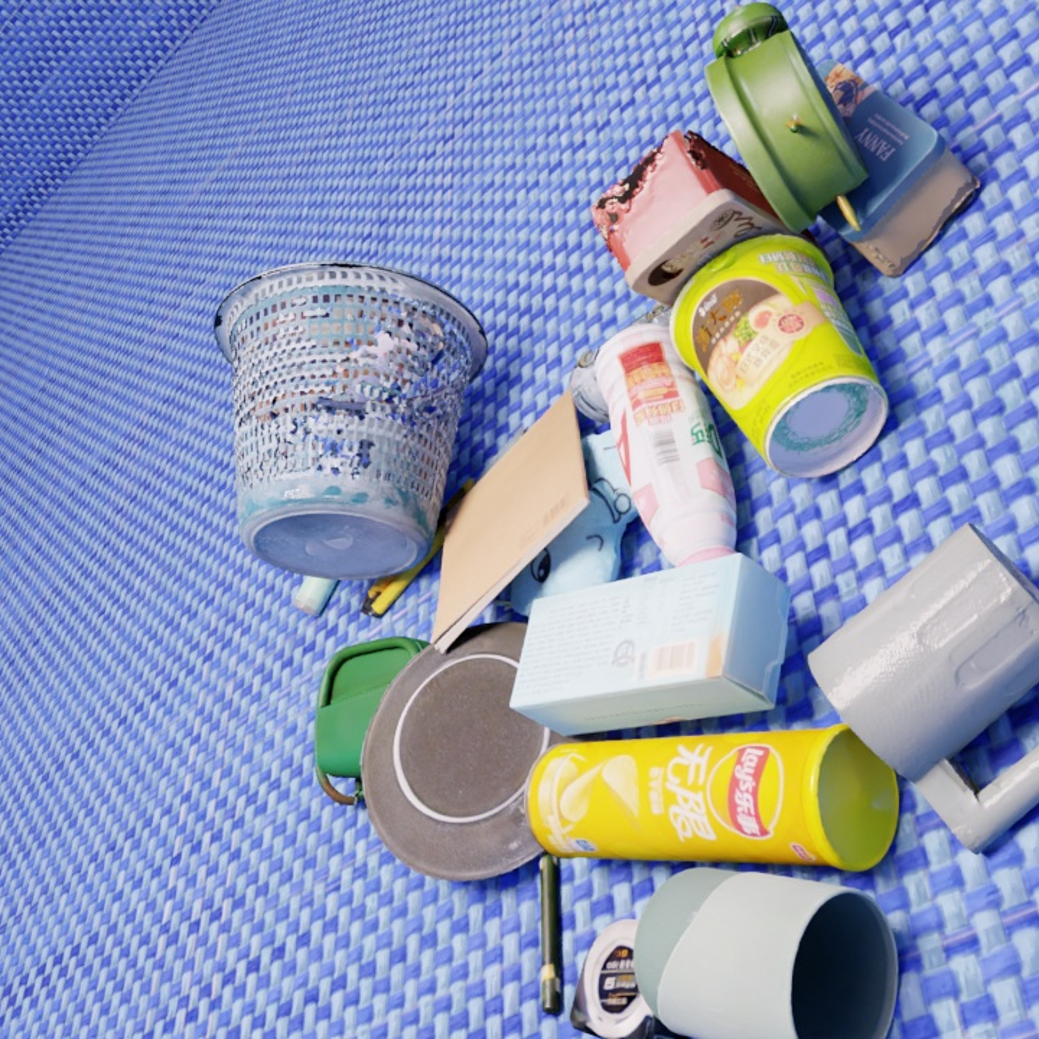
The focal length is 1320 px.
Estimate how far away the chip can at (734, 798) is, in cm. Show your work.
Edge pixels: (528, 781), (899, 800)
True size across the line of sight: about 20.2 cm
Size in the image = sqrt((899 - 528)^2 + (800 - 781)^2) = 371 px
Distance from the camera = focal length * true size / size in the image = 1320 * 20.2 / 371 = 71.9 cm
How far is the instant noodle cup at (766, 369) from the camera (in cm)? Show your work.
Edge pixels: (724, 251), (835, 472)
True size across the line of sight: about 15.1 cm
Size in the image = sqrt((835 - 724)^2 + (472 - 251)^2) = 247 px
Distance from the camera = focal length * true size / size in the image = 1320 * 15.1 / 247 = 80.7 cm
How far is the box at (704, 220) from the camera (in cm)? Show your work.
Edge pixels: (610, 251), (749, 173)
True size across the line of sight: about 10.4 cm
Size in the image = sqrt((749 - 610)^2 + (251 - 173)^2) = 159 px
Distance from the camera = focal length * true size / size in the image = 1320 * 10.4 / 159 = 86.3 cm
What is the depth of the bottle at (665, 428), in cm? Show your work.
Edge pixels: (632, 324), (706, 560)
True size across the line of sight: about 16.1 cm
Size in the image = sqrt((706 - 632)^2 + (560 - 324)^2) = 247 px
Distance from the camera = focal length * true size / size in the image = 1320 * 16.1 / 247 = 86.0 cm
